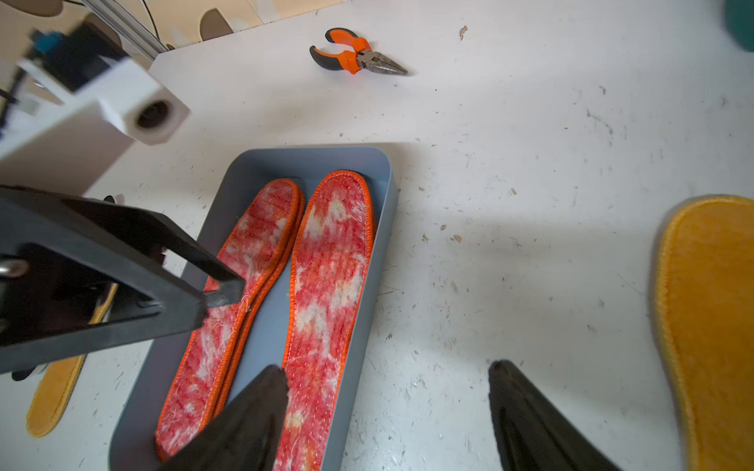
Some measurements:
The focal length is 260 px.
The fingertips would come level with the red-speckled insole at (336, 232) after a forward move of 0.138 meters.
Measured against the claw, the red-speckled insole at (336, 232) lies left.
